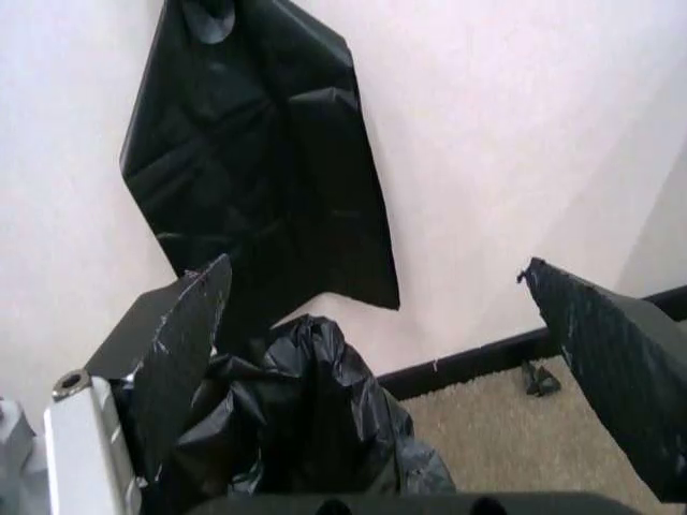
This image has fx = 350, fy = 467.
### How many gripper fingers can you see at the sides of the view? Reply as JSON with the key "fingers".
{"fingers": 2}

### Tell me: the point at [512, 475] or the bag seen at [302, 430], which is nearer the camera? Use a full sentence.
The point at [512, 475] and the bag seen at [302, 430] differ in depth, and the closer of them is the bag seen at [302, 430].

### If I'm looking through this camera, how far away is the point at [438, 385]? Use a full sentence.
The camera is separated from the point at [438, 385] by 23.1 inches.

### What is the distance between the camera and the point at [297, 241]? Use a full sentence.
Measured from the camera, the point at [297, 241] is 19.3 inches away.

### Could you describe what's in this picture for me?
A gripper with dark, worn fingers reaches into view in front of a pale wall with a black baseboard. A sheet of black plastic that looks like a bag hangs against the wall, with more crumpled black plastic below it. A small dark crumpled piece lies on the beige carpet.

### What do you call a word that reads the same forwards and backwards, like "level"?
It's called a palindrome.

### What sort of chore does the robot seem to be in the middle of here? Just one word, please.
Cleaning

